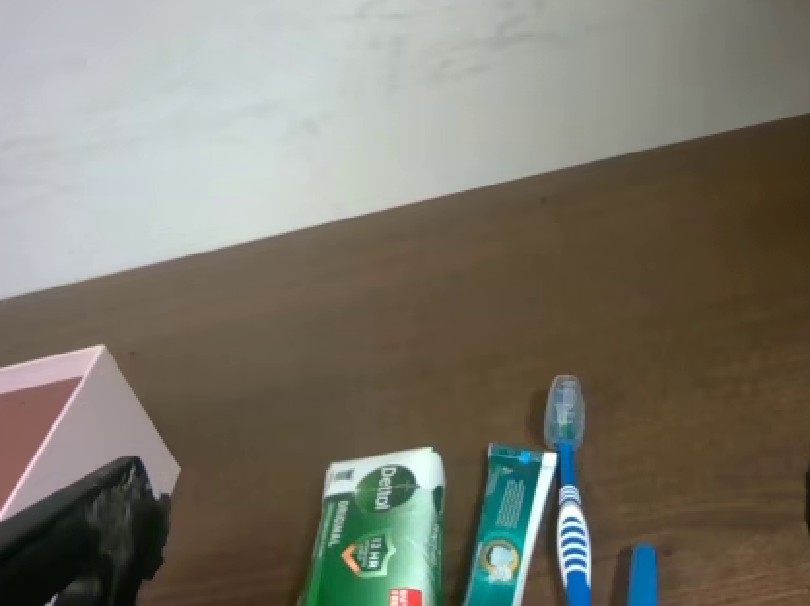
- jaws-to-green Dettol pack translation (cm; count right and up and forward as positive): -3, -14, +10
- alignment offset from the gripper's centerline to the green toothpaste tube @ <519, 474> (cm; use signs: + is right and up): +3, -14
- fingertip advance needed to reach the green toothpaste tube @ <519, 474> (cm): 15
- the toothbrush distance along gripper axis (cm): 18
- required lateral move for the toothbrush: right
